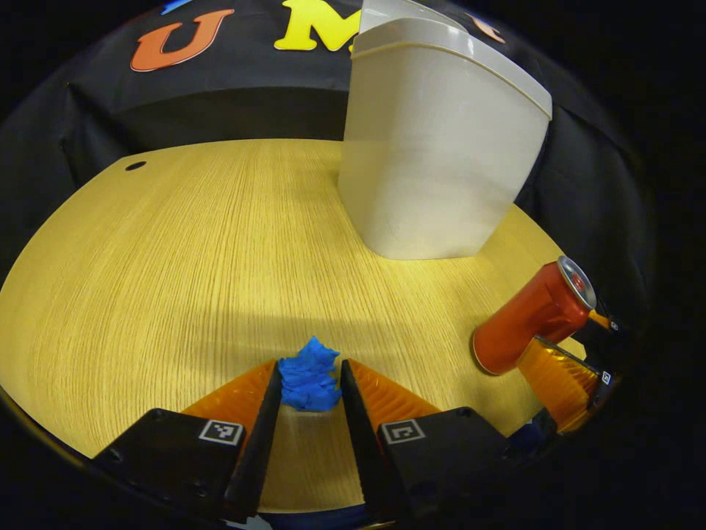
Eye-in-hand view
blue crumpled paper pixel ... <308, 375>
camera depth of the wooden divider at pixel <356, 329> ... no wooden divider in view
